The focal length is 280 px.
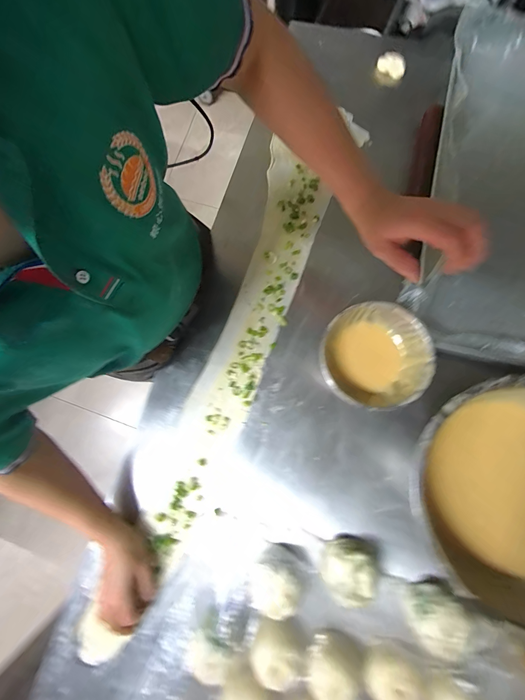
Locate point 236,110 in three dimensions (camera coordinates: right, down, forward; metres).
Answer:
(-0.147, -1.328, 1.509)

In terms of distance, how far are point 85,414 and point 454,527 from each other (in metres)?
1.501

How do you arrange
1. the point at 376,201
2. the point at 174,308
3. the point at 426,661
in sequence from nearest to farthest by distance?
the point at 376,201, the point at 174,308, the point at 426,661

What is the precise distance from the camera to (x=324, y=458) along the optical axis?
512 millimetres

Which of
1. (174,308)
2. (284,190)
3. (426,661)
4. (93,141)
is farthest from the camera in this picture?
(284,190)

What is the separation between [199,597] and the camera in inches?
18.00

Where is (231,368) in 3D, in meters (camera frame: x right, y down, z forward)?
(-0.060, 0.031, 0.528)

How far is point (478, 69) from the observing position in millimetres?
583

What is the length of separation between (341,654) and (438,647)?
0.452ft

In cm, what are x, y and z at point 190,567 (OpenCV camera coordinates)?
(-11.8, 35.2, 47.5)

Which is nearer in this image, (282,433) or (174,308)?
(174,308)

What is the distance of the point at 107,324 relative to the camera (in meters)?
0.249

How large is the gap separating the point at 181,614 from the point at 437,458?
474 mm

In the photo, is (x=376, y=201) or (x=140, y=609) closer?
(x=376, y=201)

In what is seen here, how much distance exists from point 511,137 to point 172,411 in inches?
35.29

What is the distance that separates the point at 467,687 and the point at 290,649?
0.785 ft

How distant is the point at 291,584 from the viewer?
1.434ft

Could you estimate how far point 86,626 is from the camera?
0.496m

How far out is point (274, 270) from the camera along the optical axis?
0.555m

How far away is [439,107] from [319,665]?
0.980 m

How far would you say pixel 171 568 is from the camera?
483 millimetres

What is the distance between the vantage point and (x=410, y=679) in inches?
16.81

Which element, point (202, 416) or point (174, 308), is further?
point (202, 416)
